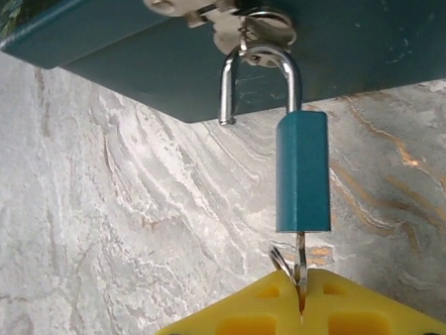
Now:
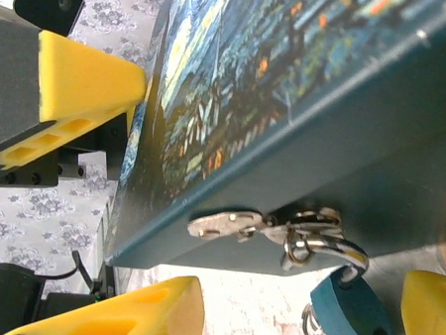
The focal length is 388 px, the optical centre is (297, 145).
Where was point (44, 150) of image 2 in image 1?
out of view
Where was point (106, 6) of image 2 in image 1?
out of view
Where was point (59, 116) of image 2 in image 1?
out of view
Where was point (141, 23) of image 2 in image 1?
out of view
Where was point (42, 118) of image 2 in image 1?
out of view
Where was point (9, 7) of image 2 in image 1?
out of view
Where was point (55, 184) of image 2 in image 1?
out of view
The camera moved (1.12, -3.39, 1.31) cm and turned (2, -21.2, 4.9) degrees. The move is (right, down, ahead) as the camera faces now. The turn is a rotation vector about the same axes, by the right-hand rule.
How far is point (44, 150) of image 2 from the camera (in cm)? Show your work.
Same point in image 1: out of view, so can't triangulate
Depth by eye ≈ 15.9 cm
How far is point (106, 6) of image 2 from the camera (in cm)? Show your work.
Same point in image 1: out of view, so can't triangulate
Depth by eye ≈ 64.7 cm
